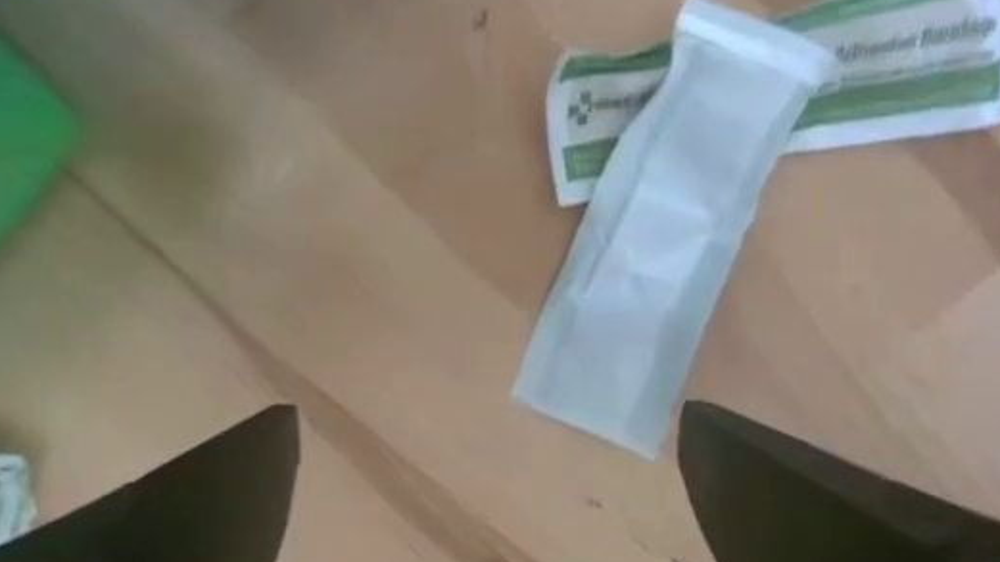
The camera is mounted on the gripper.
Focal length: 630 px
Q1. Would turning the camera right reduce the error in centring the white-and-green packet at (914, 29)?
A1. yes

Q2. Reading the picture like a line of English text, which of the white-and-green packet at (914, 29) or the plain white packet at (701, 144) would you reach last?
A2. the white-and-green packet

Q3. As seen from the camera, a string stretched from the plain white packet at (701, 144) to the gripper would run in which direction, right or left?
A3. left

